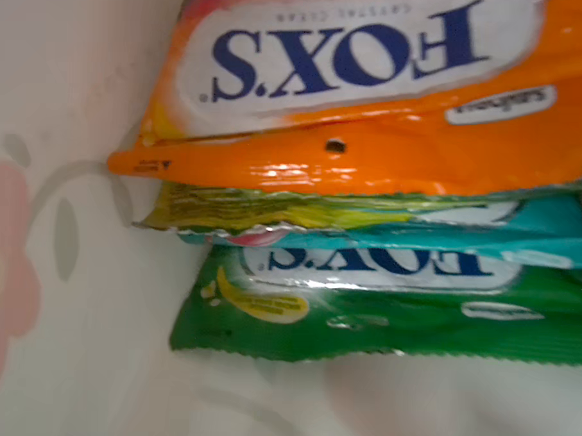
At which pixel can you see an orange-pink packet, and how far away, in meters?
[410, 163], 0.112 meters

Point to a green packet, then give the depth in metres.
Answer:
(397,330), 0.145 metres

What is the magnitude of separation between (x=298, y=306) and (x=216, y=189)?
4.8cm

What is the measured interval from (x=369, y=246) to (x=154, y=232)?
8.2cm

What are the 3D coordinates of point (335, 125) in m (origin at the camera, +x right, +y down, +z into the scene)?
(0.012, -0.023, 0.119)

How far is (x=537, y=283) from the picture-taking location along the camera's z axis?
14.2 cm

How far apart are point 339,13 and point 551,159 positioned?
6.8cm

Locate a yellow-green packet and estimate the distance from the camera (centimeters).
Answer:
(277, 207), 14.0 centimeters

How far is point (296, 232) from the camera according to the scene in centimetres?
14.5

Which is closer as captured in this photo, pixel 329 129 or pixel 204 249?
pixel 329 129

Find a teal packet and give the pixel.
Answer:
[509,247]

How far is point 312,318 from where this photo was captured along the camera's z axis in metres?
0.15

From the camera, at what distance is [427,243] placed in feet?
0.42

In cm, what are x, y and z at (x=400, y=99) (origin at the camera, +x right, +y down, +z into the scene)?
(2.8, -2.9, 11.5)

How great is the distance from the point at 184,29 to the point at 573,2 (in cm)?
10.9

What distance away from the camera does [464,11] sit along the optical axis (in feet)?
0.39

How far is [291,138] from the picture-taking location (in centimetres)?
12.2

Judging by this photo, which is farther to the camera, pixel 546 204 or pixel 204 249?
pixel 204 249

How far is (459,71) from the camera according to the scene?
0.11 m

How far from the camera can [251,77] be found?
0.13m

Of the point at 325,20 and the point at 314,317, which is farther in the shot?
the point at 314,317
